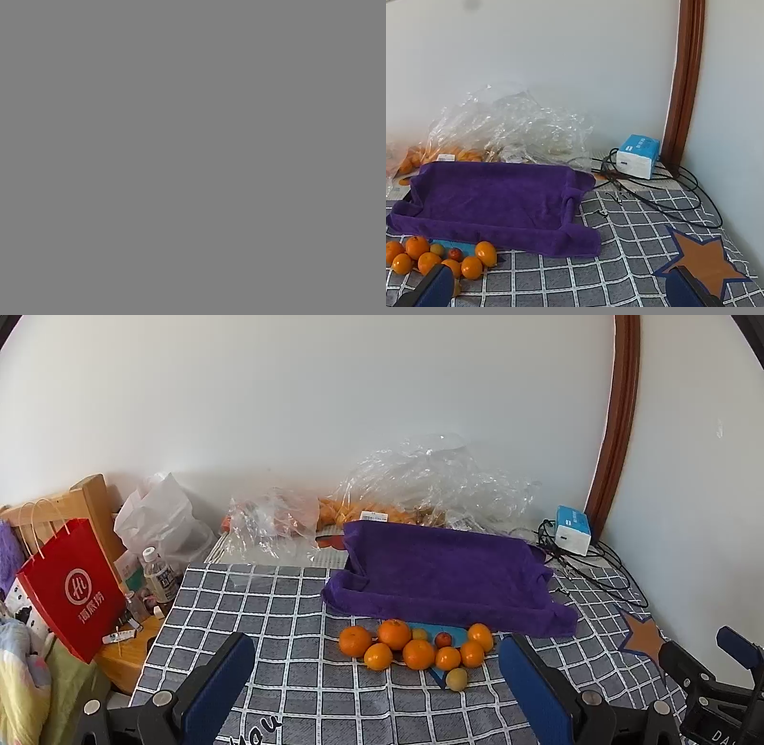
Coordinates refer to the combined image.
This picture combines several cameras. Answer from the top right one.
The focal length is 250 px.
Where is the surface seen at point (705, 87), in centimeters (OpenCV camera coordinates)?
(35.2, -19.1, 60.0)

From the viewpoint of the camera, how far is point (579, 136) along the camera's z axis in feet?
2.052

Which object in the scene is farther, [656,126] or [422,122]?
[656,126]

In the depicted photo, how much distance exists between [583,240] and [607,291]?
0.288 feet

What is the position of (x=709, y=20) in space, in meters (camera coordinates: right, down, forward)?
(0.361, -0.374, 0.535)

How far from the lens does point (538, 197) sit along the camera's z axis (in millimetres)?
487

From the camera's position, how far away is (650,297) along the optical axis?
289 mm

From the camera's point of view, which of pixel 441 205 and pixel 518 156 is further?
pixel 518 156

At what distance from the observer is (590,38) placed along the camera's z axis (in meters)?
0.608

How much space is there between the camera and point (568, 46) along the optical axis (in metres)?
0.608

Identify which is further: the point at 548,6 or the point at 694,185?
the point at 694,185

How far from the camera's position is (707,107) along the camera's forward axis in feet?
1.965

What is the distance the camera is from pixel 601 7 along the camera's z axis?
576mm

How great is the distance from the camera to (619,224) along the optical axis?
43.2cm

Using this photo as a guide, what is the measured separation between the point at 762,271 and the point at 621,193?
0.360 meters

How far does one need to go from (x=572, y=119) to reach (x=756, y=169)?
0.425 m

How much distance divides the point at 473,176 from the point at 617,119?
1.388 feet
